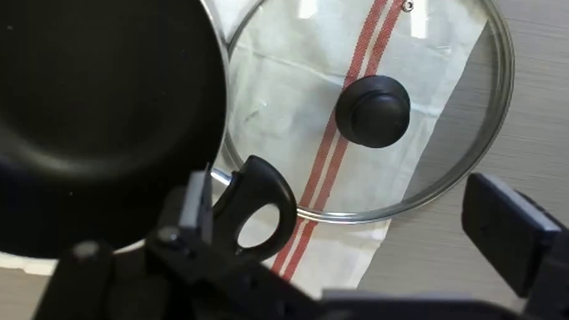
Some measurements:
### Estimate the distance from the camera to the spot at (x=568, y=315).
9.0cm.

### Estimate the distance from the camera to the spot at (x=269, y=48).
38.2cm.

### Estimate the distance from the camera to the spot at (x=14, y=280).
47.0cm.

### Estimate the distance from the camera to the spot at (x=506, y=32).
38.9cm.

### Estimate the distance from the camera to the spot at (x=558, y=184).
47.4cm.

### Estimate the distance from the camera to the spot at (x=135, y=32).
36.3cm.

